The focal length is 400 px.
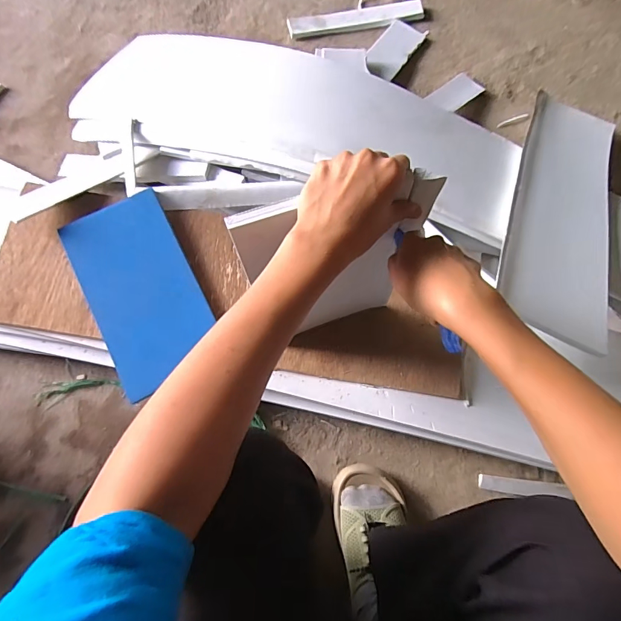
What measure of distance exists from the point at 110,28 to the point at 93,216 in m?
0.578

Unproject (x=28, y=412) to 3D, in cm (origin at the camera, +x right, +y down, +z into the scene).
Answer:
(-44.3, 16.0, 62.6)

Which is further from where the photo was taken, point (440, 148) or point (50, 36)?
point (50, 36)

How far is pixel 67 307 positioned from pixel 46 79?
0.566m

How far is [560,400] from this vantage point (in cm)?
23.3

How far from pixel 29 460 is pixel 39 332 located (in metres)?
0.198

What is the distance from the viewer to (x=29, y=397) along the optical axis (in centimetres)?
63.4

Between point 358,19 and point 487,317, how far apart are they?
0.847 m

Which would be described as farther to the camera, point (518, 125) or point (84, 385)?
point (518, 125)

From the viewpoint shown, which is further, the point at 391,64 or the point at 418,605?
the point at 391,64

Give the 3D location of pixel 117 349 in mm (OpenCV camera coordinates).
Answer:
(-266, 54, 551)

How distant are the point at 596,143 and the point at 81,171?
0.908 meters

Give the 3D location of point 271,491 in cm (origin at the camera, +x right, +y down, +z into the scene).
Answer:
(-2.9, 13.7, 30.1)

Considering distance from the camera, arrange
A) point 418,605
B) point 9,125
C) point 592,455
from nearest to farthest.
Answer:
point 592,455 < point 418,605 < point 9,125

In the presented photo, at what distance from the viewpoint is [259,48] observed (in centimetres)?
77.5

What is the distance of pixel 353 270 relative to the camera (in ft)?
1.648

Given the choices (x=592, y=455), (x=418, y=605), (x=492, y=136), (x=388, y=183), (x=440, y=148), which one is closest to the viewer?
(x=592, y=455)

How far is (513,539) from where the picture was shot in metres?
0.260

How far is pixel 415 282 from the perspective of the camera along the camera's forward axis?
0.311m

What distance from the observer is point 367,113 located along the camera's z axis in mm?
658

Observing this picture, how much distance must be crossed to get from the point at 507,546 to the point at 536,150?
647 mm

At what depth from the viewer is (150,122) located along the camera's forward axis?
682mm

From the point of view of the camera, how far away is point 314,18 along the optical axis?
0.841 meters
